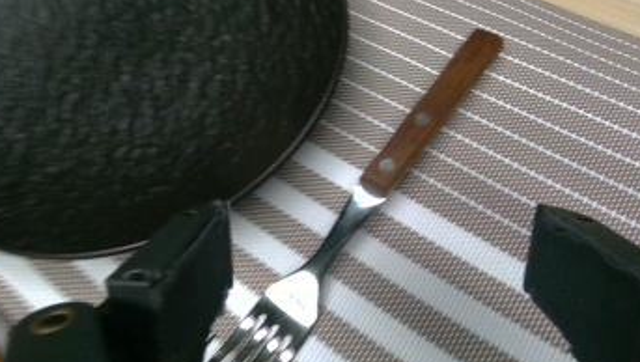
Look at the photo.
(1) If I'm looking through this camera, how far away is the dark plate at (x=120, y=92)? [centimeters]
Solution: 20.5 centimeters
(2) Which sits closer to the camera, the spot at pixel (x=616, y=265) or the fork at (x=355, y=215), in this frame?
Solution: the spot at pixel (x=616, y=265)
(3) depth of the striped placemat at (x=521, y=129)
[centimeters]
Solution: 17.8 centimeters
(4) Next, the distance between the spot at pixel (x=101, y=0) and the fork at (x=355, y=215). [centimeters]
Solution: 18.8 centimeters
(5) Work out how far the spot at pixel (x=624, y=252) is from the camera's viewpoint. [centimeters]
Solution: 7.1 centimeters
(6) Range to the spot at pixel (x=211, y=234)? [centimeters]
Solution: 8.3 centimeters
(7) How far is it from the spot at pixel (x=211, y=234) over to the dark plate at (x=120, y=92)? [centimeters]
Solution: 15.4 centimeters
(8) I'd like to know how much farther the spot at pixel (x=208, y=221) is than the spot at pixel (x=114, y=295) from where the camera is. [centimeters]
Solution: 2.0 centimeters
